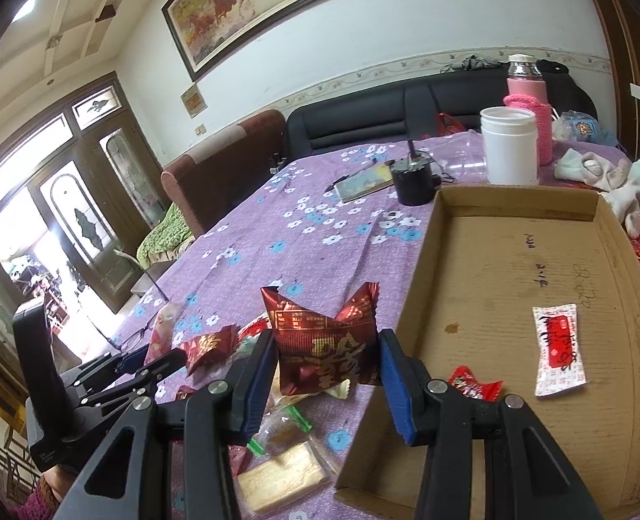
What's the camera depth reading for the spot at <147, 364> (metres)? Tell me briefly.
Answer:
In camera coordinates, the spot at <147, 364> has a depth of 0.18 m.
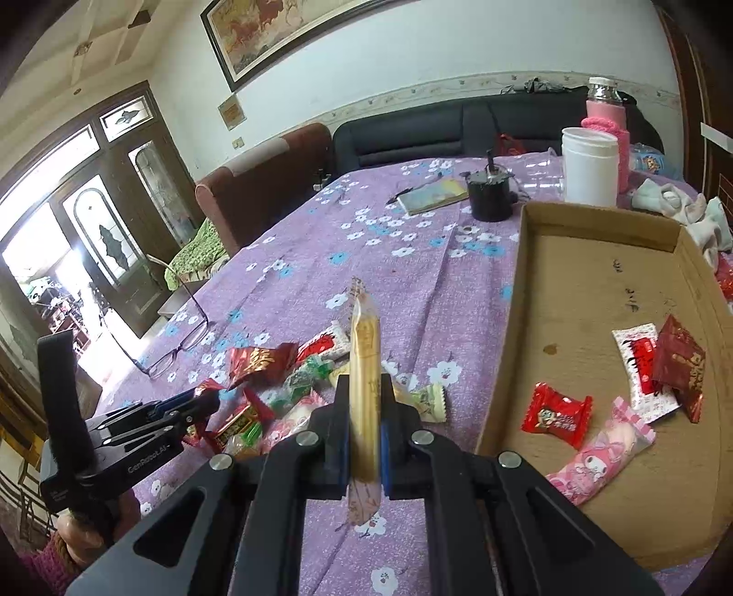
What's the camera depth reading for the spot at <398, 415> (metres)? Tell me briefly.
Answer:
In camera coordinates, the spot at <398, 415> has a depth of 0.09 m.
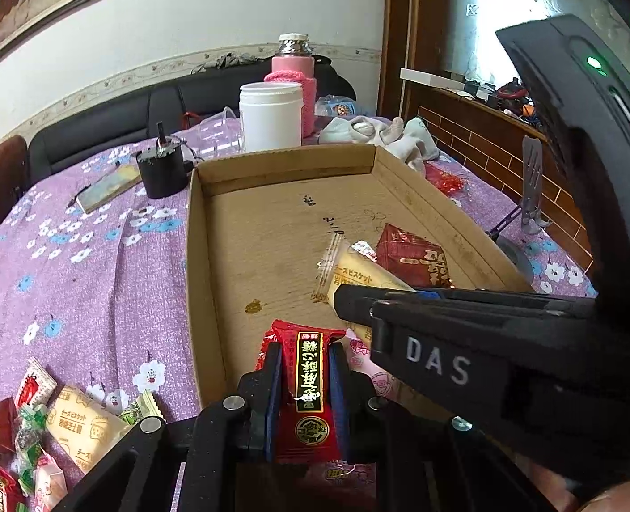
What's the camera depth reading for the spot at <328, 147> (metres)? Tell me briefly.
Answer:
In camera coordinates, the spot at <328, 147> has a depth of 0.28 m.
